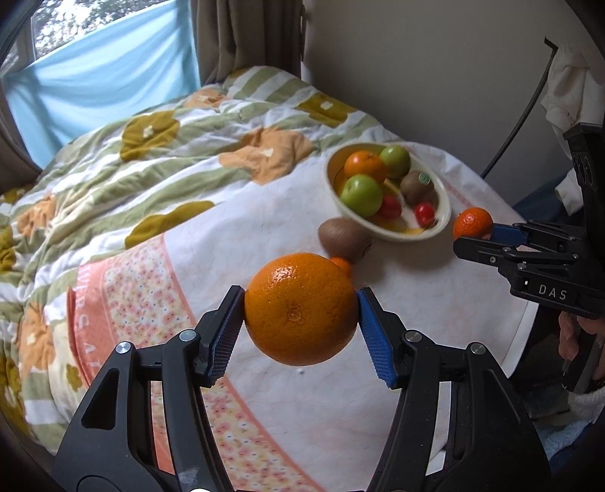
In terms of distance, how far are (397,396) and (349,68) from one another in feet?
4.127

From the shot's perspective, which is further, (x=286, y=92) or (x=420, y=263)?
(x=286, y=92)

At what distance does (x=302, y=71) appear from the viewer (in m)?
1.191

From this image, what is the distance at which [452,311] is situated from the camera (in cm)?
23.5

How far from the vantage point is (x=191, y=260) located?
25.5 centimetres

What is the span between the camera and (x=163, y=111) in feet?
2.250

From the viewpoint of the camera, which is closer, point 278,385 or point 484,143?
point 278,385

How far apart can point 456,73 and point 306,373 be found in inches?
38.60

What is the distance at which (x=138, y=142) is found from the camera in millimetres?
640

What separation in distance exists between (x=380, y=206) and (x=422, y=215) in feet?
0.225

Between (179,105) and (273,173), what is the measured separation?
68.3cm

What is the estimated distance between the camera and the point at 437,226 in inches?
10.75

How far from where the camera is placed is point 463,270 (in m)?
0.270

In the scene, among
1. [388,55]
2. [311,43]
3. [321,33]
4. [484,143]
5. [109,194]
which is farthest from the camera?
[311,43]

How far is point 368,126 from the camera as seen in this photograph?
28.12 inches

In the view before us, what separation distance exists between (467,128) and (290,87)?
76.1 cm

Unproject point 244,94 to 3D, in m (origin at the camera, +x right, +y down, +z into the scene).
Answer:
(-0.256, -0.625, 0.906)

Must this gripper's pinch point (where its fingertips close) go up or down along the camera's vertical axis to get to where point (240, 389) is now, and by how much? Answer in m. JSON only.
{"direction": "down", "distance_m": 0.115}

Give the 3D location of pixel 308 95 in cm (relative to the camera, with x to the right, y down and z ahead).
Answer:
(3.3, -58.5, 87.8)

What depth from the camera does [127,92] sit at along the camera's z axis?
32.75 inches

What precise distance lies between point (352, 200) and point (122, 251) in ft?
1.780

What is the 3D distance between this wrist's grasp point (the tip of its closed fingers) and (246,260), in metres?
0.146

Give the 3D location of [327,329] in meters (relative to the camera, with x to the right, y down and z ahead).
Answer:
(0.011, 0.042, 0.093)

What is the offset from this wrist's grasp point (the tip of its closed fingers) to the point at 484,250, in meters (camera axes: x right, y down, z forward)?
(0.135, -0.021, 0.001)

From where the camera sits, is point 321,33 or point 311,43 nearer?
point 321,33

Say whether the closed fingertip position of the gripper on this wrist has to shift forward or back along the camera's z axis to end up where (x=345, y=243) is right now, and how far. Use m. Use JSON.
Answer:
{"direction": "forward", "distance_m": 0.113}

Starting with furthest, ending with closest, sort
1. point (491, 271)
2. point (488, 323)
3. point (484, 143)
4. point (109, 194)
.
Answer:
point (484, 143), point (109, 194), point (491, 271), point (488, 323)
